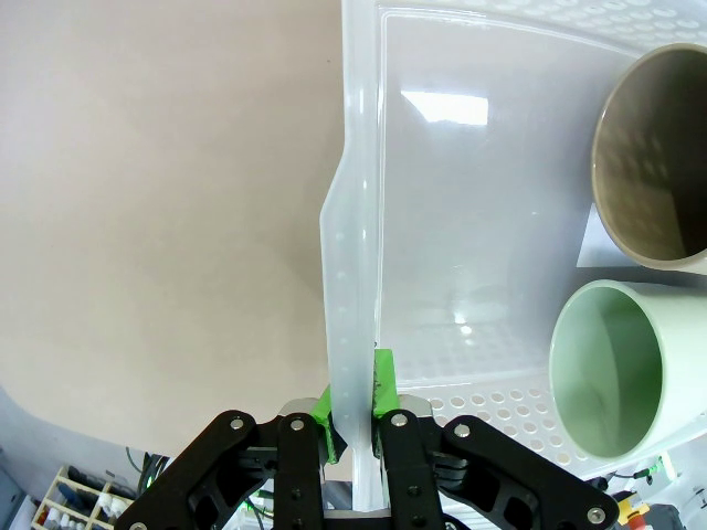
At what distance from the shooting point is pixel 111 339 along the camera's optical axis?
0.255 m

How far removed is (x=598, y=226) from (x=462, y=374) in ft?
0.405

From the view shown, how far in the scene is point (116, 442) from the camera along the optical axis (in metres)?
0.331

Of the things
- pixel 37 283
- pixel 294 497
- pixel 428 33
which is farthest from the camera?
pixel 37 283

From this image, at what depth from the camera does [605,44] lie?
0.146m

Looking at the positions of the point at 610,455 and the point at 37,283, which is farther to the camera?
the point at 37,283

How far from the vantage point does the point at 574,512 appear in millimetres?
65

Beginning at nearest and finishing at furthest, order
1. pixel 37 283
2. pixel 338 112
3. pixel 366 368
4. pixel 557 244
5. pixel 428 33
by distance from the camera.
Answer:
pixel 366 368 < pixel 428 33 < pixel 338 112 < pixel 557 244 < pixel 37 283

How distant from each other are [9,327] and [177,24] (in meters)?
0.307

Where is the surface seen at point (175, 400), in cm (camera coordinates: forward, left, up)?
(28.2, 14.0, -10.2)

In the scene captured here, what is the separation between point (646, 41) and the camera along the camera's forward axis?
13.9cm

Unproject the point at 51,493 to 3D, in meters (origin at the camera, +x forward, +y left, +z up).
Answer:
(2.211, 2.470, -1.825)

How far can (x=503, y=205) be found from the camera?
19.1 centimetres

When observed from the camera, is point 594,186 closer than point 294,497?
No

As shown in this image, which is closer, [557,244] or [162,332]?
[557,244]

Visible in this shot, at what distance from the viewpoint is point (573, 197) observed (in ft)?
0.613

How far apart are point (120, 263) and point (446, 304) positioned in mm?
199

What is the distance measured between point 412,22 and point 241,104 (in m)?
0.087

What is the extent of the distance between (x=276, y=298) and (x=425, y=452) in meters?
0.152

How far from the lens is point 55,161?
189 mm

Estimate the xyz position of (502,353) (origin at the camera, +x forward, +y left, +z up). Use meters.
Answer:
(0.237, -0.094, -0.053)

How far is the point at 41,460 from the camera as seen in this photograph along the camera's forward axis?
230.7cm

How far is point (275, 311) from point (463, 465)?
0.524 feet
